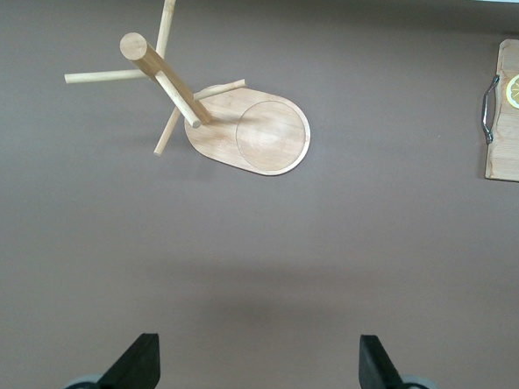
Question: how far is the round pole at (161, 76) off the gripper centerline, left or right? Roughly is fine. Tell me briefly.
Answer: 109 mm left, more or less.

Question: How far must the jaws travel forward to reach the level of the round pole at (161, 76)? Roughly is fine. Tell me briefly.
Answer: 186 mm in the pointing direction.

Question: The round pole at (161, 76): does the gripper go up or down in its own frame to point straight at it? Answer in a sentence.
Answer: Go up.

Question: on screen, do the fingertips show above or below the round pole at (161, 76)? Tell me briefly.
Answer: In the picture, the fingertips are below the round pole at (161, 76).

